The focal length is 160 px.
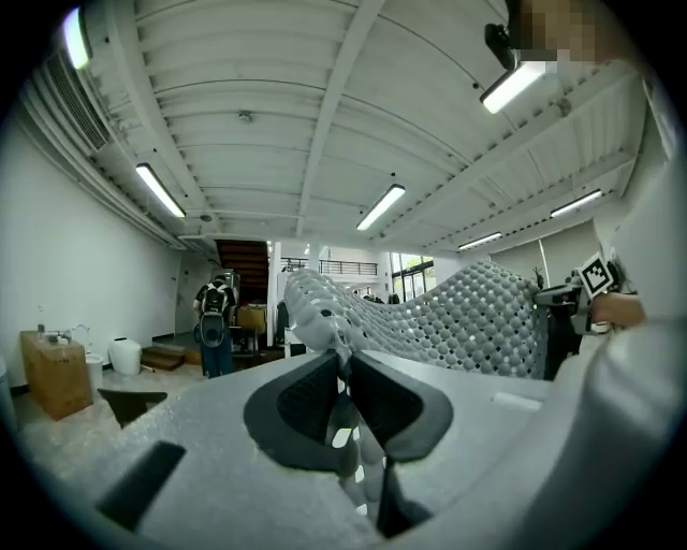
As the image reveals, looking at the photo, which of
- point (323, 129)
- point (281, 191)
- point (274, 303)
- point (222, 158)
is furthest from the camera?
point (274, 303)

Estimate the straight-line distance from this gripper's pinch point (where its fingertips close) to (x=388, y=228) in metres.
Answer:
3.561

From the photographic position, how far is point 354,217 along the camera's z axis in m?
3.031

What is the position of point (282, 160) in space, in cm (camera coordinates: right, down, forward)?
(-70.6, -130.9, 164.0)

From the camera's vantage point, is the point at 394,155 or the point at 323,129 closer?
the point at 323,129

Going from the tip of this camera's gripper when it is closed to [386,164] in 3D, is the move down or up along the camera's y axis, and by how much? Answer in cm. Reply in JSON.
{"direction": "up", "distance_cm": 136.7}

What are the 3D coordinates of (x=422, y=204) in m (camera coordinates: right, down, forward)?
(1.344, -1.115, 2.453)

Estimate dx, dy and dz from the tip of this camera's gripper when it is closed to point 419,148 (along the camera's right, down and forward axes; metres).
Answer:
(0.861, -1.439, 1.367)

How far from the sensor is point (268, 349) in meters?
2.931

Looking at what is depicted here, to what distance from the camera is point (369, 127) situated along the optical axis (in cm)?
127.0

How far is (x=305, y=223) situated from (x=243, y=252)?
1821mm

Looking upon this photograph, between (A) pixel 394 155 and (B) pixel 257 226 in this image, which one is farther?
(B) pixel 257 226

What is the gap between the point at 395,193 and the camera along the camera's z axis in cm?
185.1

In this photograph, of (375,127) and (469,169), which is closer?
(375,127)

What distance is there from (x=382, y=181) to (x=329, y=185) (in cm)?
75.5

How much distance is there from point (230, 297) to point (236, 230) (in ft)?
5.107

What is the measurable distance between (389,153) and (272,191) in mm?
1695

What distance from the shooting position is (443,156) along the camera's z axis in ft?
5.008

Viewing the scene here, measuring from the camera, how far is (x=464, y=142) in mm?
1274

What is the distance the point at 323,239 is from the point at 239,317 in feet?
7.888

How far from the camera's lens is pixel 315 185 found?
2.116 meters

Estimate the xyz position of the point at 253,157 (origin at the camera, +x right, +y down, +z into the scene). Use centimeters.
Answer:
(-103.4, -132.7, 152.3)

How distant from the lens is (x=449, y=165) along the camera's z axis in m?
1.655

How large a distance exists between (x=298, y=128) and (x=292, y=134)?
4.04 inches

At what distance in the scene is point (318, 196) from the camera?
92.80 inches

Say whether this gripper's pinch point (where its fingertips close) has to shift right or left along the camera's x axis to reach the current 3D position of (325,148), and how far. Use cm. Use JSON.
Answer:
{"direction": "left", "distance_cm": 19.1}

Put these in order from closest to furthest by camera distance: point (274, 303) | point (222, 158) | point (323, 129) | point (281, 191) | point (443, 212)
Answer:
point (323, 129) < point (222, 158) < point (281, 191) < point (443, 212) < point (274, 303)
